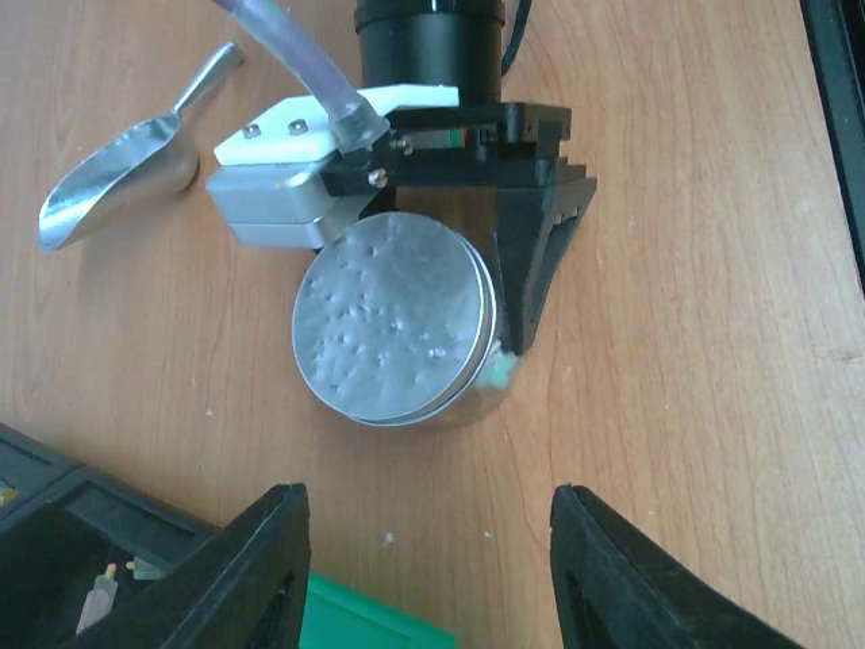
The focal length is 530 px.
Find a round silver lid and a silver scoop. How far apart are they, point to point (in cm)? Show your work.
Round silver lid: pixel (395, 307), depth ≈ 20.3 cm
Silver scoop: pixel (149, 165), depth ≈ 32.2 cm
Gap in the image plane ≈ 18.3 cm
Depth gap = 32.2 - 20.3 = 11.9 cm
Total distance = √(gap in the image plane² + depth gap²) = √(18.3² + 11.9²) = 21.8 cm
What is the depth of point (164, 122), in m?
0.343
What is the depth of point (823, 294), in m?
0.204
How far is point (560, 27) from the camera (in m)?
0.275
